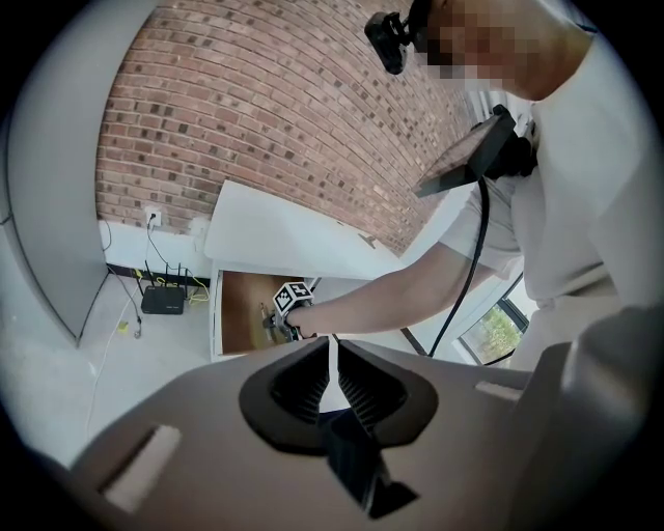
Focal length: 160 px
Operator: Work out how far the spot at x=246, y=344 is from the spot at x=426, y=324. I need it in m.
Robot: ~1.911 m.
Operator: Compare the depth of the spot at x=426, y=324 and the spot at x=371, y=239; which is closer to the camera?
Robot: The spot at x=371, y=239.
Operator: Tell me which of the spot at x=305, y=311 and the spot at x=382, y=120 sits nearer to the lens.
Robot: The spot at x=305, y=311.
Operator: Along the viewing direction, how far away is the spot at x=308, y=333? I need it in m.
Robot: ~0.358 m.
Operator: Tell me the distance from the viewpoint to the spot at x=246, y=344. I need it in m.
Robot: ~0.415 m.
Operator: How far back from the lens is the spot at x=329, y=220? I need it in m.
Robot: ~1.021 m.
